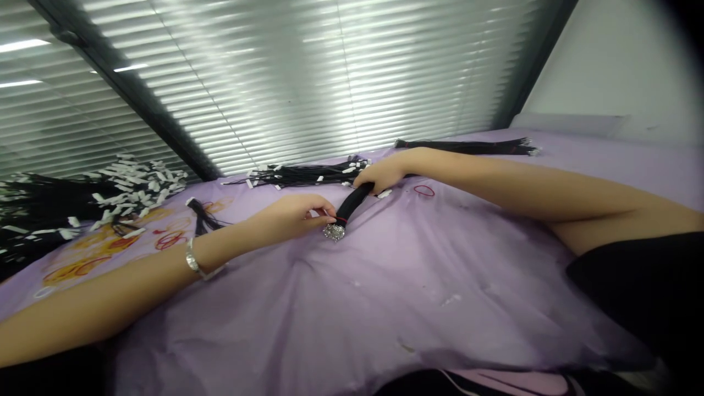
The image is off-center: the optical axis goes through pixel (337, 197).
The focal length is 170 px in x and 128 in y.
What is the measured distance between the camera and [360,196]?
0.294m

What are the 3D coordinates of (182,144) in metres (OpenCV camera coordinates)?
(-0.461, -0.211, 0.515)

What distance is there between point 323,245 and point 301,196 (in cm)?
9.6

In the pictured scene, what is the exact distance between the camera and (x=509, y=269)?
0.168 meters

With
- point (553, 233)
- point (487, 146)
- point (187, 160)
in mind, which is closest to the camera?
point (553, 233)

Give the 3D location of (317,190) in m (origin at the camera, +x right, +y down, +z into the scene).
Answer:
(-0.046, -0.021, 0.379)

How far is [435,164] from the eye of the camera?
222 mm

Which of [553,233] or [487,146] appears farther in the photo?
[487,146]

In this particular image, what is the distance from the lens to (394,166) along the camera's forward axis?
0.251m

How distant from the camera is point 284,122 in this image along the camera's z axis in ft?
1.745

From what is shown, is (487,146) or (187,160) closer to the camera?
(487,146)

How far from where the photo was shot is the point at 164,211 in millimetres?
424

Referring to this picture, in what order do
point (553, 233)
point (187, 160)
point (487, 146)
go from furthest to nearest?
point (187, 160) > point (487, 146) > point (553, 233)

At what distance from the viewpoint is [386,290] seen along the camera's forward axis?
17.0cm

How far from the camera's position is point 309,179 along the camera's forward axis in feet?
1.452

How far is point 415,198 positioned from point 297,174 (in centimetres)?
31.1

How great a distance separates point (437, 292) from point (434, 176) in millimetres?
174

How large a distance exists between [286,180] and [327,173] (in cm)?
12.0

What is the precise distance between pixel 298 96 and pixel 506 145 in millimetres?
564

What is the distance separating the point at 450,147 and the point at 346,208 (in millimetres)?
432

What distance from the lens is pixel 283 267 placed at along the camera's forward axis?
21.7 centimetres

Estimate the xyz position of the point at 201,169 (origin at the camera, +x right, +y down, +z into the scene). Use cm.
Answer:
(-45.1, -12.4, 57.2)
